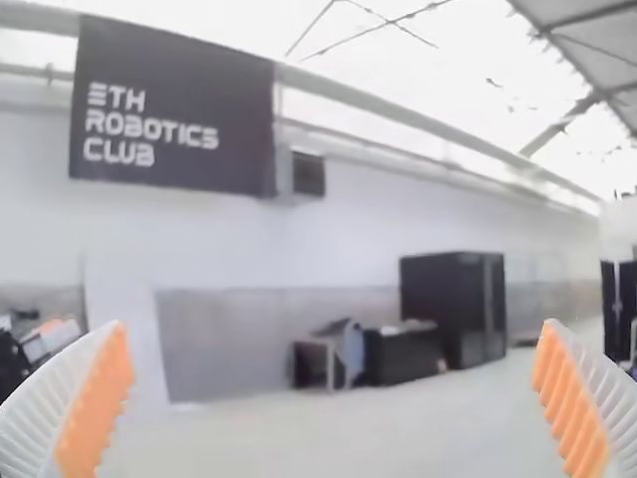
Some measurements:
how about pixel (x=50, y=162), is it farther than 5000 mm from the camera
no
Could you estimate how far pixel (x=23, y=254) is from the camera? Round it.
The estimated depth of pixel (x=23, y=254) from the camera is 342 cm.
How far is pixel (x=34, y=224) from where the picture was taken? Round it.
Pixel (x=34, y=224) appears at a camera distance of 350 cm.
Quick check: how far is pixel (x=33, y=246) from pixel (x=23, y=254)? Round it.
In the real scene, pixel (x=33, y=246) and pixel (x=23, y=254) are separated by 10 cm, point to point.
